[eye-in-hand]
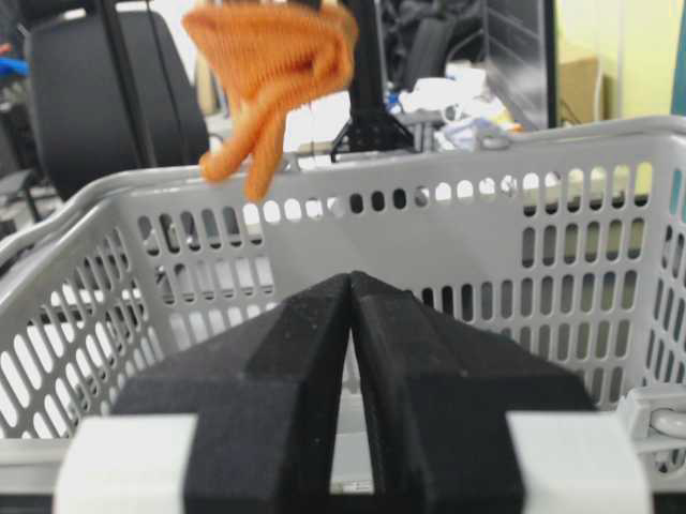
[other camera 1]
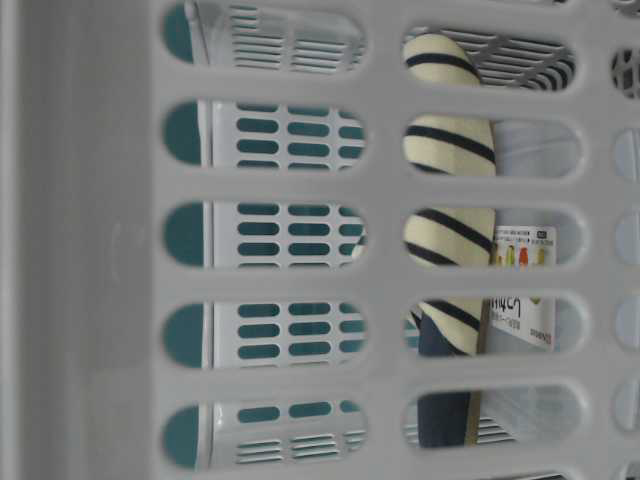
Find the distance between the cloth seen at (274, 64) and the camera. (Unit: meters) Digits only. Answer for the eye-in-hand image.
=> 0.389
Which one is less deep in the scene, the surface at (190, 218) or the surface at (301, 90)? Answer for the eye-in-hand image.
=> surface at (301, 90)
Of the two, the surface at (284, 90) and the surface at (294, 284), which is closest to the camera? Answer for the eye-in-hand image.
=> surface at (284, 90)
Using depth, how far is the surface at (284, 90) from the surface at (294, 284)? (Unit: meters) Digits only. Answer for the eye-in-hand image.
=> 0.147
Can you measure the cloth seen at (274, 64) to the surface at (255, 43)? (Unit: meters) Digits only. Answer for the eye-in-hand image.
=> 0.015
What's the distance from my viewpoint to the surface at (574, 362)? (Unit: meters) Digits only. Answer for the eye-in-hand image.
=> 0.492
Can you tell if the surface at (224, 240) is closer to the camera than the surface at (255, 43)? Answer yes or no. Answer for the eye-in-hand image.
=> no
